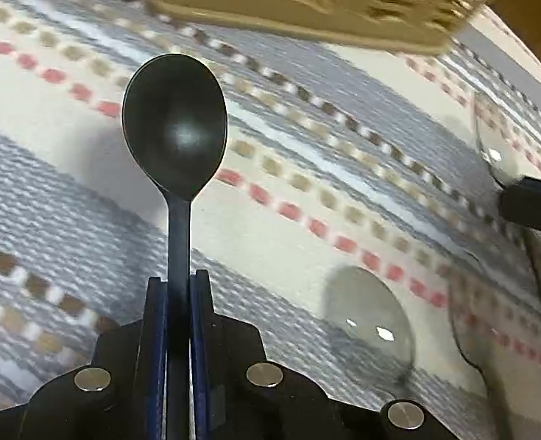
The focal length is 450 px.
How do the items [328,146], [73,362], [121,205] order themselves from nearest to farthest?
[73,362] < [121,205] < [328,146]

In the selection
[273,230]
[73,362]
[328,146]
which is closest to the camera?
[73,362]

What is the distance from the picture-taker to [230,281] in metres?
0.154

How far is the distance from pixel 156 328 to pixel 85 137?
0.282 feet

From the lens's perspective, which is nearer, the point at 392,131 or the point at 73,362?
the point at 73,362

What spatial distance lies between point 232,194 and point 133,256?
4.4cm

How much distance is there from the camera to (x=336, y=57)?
216 millimetres

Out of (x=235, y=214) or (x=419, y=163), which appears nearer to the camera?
(x=235, y=214)

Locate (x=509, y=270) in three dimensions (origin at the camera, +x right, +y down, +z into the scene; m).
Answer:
(0.128, 0.028, 0.216)

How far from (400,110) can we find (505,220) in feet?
0.280

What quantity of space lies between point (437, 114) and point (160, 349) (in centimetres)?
20.2

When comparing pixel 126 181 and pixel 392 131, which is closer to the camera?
pixel 126 181

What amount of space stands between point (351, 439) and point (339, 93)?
0.165 meters

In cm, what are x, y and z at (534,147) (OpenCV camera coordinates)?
(18.2, -4.3, 26.9)

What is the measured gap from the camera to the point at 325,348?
0.523 ft

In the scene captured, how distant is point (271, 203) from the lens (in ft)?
0.559

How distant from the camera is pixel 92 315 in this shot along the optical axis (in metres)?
0.131

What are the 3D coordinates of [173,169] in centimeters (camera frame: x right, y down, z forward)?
(-2.6, -1.3, 11.9)

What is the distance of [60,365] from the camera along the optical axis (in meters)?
0.121

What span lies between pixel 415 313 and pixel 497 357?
2.33 inches

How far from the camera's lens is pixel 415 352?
17.5 cm

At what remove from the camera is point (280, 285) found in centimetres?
16.1

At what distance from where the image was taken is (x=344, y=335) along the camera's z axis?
16.4 centimetres
